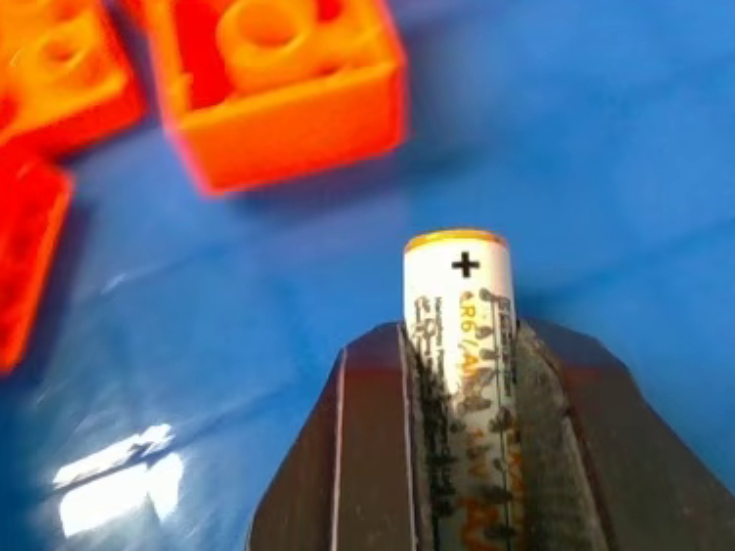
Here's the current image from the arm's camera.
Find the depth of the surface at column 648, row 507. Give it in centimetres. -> 6.4 centimeters
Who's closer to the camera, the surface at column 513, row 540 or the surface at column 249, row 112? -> the surface at column 513, row 540
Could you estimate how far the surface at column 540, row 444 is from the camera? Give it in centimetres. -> 8.2 centimeters
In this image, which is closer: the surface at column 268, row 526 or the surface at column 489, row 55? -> the surface at column 268, row 526
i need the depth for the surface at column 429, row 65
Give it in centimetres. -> 13.2 centimeters
